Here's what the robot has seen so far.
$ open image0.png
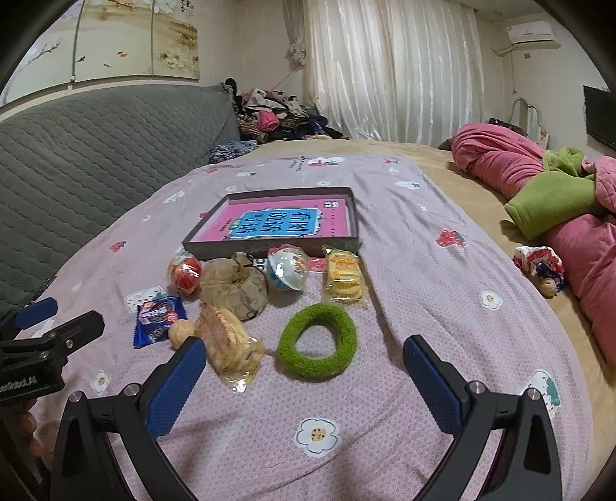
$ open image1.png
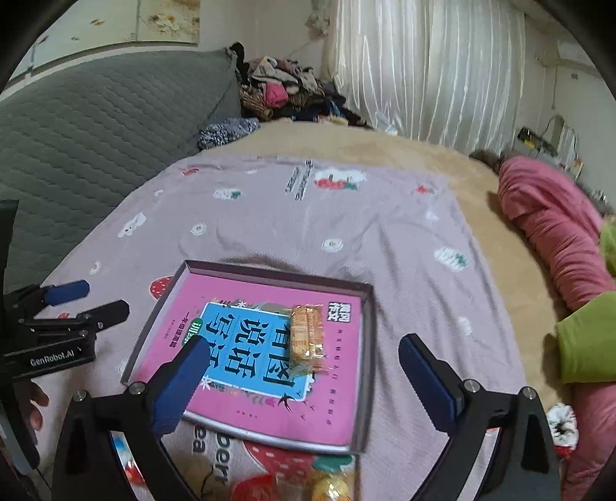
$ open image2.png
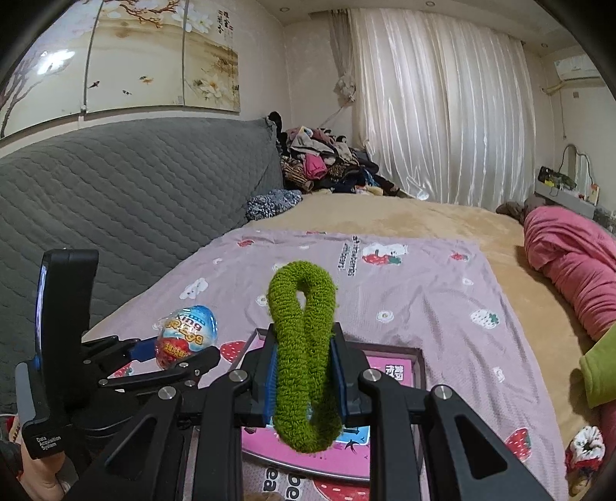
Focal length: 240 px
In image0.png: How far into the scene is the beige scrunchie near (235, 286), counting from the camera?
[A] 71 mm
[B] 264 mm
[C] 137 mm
[B]

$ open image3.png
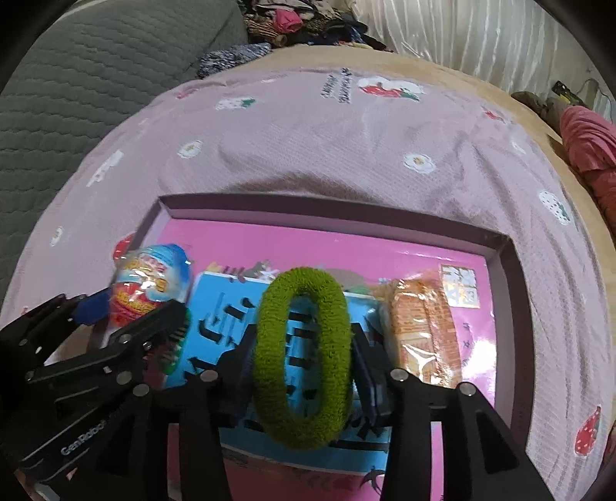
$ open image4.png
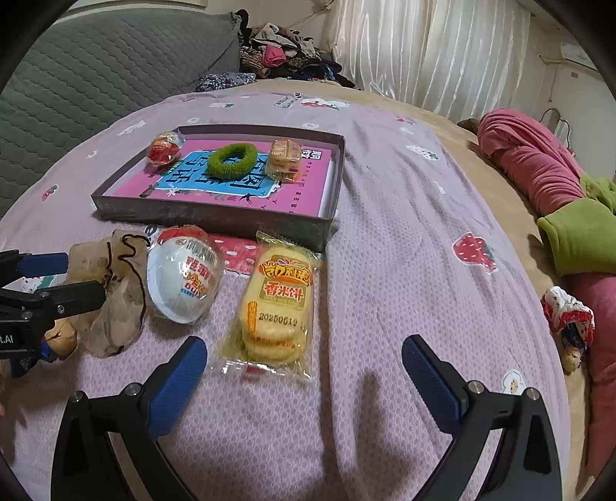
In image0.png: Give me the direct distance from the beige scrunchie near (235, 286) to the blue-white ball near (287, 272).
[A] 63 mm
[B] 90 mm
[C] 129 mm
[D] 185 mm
[A]

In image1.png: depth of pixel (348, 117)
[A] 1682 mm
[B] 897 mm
[A]

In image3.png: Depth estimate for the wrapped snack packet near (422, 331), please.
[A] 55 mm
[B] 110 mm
[B]

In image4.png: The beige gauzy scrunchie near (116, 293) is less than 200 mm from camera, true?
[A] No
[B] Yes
[B]

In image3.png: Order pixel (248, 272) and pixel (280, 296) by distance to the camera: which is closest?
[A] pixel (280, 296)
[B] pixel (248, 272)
[A]

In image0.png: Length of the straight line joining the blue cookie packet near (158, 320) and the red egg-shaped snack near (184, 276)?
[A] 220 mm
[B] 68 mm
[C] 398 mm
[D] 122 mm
[B]

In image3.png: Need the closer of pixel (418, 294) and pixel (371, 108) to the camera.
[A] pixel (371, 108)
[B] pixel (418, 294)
[B]

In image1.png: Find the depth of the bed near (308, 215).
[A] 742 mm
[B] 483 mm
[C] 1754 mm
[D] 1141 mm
[B]

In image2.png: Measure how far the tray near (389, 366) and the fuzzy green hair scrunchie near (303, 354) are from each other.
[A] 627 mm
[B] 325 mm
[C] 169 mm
[B]

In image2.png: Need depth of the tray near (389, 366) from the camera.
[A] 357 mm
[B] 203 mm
[A]

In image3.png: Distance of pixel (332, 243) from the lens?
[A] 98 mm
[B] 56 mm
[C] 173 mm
[C]

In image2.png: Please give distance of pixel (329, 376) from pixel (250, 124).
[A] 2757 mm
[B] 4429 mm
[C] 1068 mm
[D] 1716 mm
[D]

